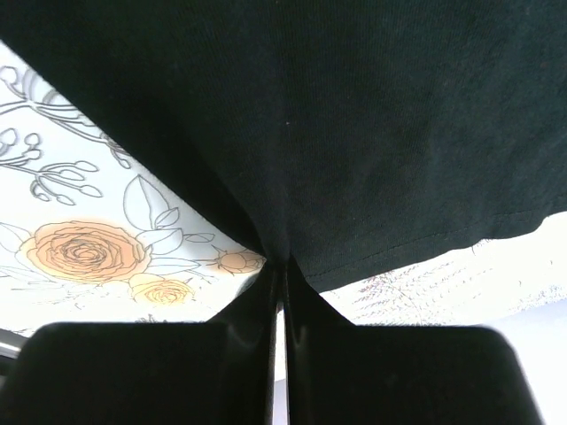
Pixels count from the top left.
Depth comparison between pixel (501, 176) and pixel (66, 27): which is farther?
Answer:
pixel (501, 176)
How far apart, point to point, are pixel (501, 176) and pixel (66, 27)? Answer in centimeters. Number only.
Answer:
14.9
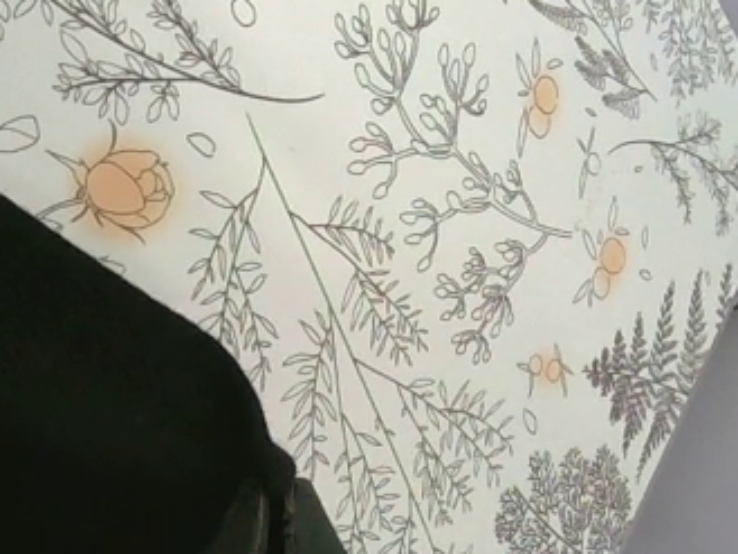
Depth comparison between pixel (45, 72) and pixel (447, 442): which is farther?
Answer:
pixel (447, 442)
How far apart, point to point, are pixel (200, 523) and pixel (528, 90)? Answer in centimeters. Number only.
Answer:
15.5
